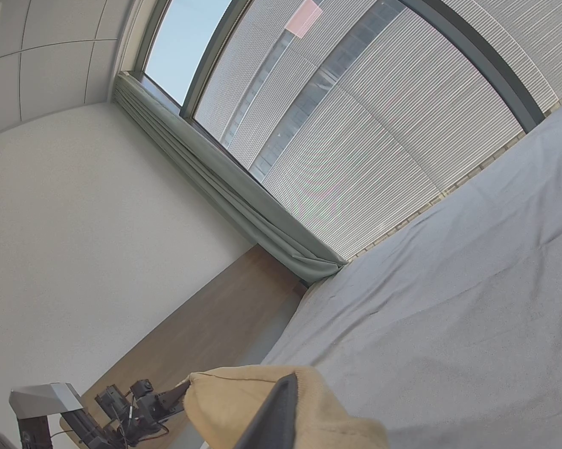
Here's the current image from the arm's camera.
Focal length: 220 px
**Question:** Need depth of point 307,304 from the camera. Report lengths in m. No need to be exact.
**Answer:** Point 307,304 appears at a camera distance of 1.18 m.

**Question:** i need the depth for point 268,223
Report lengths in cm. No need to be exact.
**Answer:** The camera is separated from point 268,223 by 139 cm.

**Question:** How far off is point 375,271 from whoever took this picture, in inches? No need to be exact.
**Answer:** The depth of point 375,271 is 33 in.

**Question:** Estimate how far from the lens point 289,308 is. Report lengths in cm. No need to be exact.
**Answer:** Point 289,308 sits 131 cm from the camera.

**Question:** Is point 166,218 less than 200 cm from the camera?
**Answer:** yep

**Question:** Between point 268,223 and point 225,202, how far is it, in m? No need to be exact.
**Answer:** The segment joining point 225,202 and point 268,223 has a length of 0.33 m.

